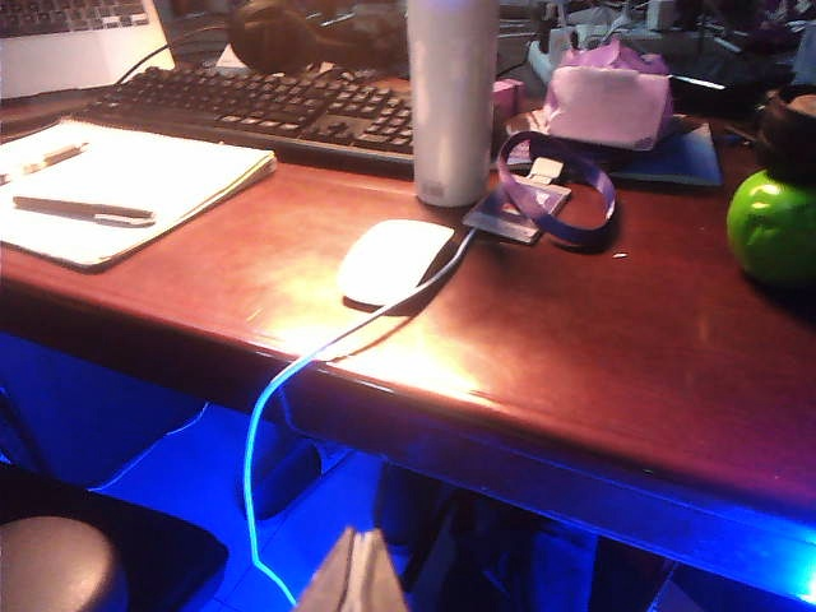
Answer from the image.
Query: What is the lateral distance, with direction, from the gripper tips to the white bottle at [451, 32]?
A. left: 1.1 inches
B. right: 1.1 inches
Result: B
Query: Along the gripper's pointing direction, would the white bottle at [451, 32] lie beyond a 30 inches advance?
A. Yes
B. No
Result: B
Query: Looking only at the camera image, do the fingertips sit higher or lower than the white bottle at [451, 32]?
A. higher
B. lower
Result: B
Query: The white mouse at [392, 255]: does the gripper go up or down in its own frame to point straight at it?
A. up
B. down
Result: B
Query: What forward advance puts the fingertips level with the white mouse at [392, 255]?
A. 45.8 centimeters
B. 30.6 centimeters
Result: B
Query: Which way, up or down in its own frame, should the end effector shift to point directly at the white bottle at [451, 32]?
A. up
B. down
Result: A
